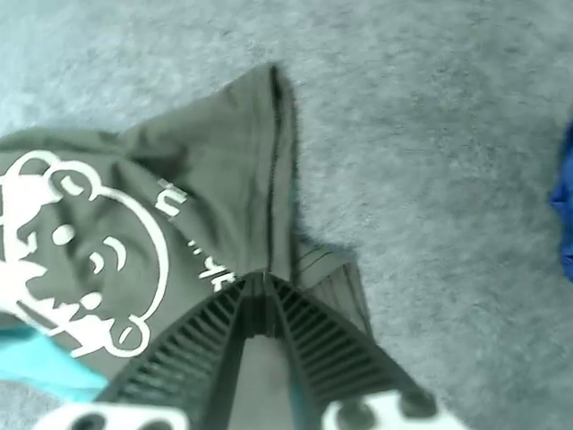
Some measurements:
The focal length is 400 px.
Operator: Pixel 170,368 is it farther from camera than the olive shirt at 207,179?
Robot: no
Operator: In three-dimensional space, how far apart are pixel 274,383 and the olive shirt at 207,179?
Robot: Roughly 14.3 cm in a straight line.
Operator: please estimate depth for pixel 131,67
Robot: Depth: 26.7 cm.
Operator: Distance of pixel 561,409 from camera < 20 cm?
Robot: no
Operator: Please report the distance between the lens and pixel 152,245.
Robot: 24.2 cm from the camera.
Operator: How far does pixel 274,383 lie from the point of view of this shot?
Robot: Somewhere near 27.2 cm.
